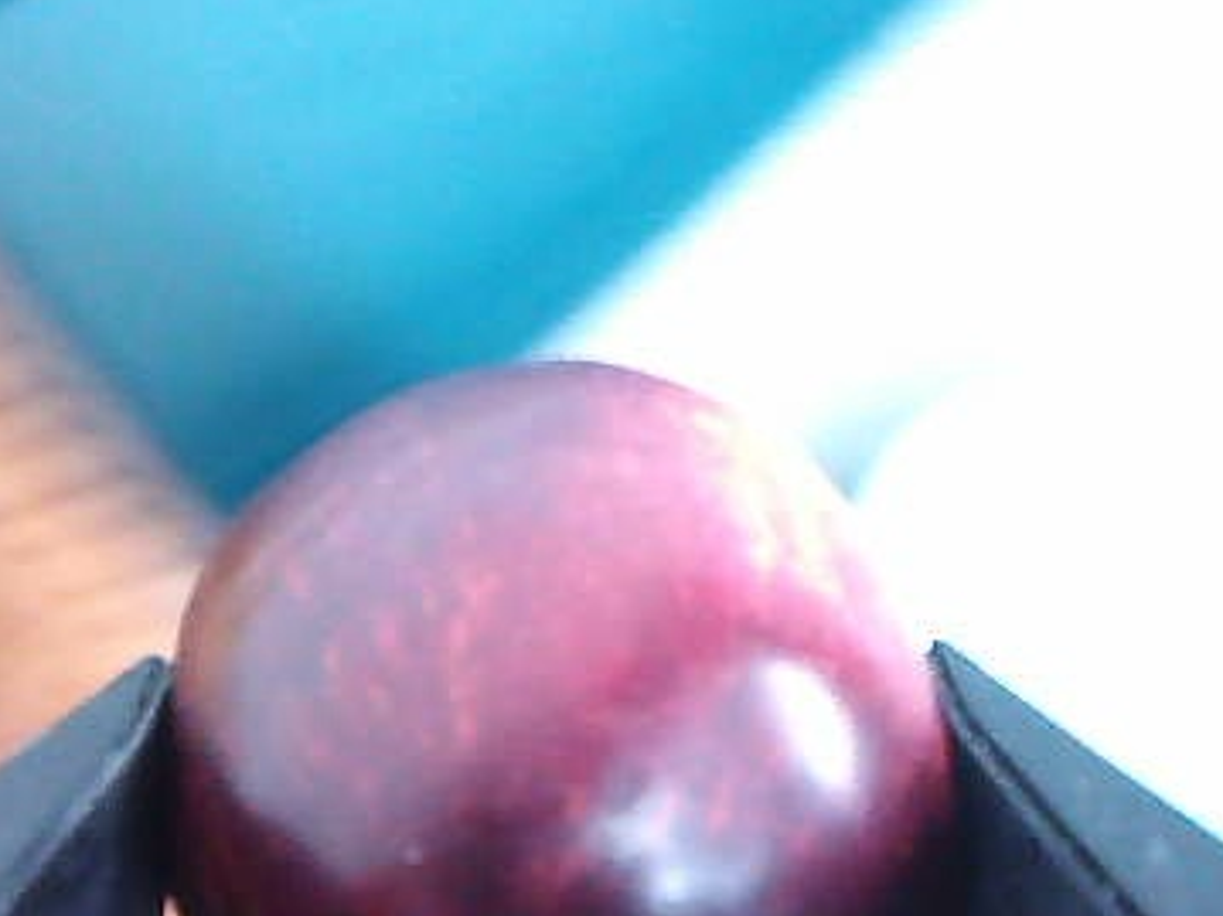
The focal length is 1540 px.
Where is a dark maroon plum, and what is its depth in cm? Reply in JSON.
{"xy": [567, 798], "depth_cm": 9.1}
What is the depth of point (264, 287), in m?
0.351
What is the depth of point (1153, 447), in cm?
36.8
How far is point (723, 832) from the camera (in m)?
0.091
